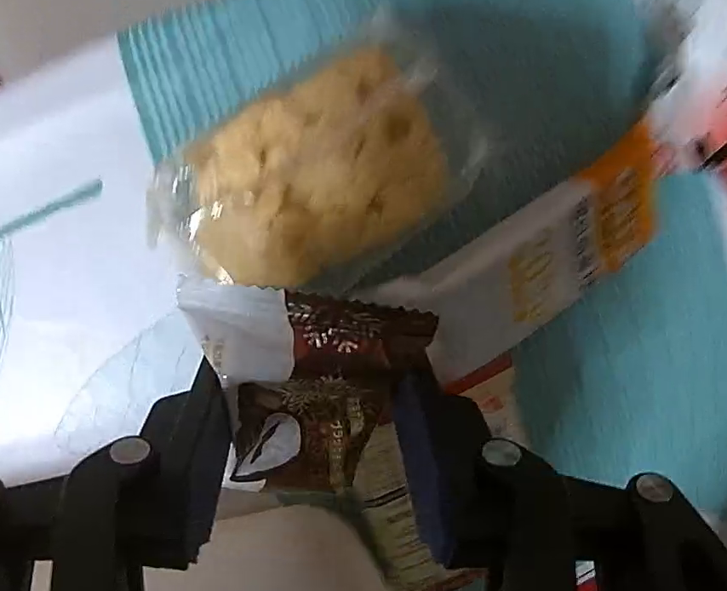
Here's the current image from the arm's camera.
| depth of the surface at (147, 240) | 163 mm |
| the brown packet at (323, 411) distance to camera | 117 mm |
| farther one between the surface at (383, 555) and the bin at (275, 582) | The surface at (383, 555) |
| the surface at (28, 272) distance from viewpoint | 156 mm |
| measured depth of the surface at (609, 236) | 171 mm |
